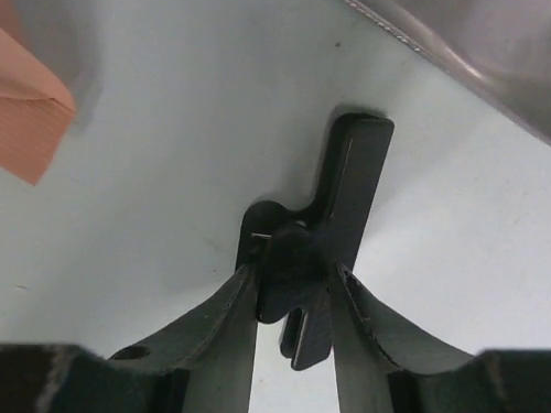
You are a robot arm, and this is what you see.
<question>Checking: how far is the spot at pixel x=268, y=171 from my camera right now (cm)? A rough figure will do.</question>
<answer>14 centimeters</answer>
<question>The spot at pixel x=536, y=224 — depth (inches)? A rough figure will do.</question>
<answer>7 inches</answer>
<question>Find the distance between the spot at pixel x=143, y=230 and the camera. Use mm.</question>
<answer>140 millimeters</answer>
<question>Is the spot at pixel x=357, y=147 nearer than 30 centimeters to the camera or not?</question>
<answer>yes</answer>
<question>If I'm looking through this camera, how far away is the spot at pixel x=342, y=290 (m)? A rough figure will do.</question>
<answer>0.12 meters</answer>
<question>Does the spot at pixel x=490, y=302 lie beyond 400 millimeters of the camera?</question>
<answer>no</answer>
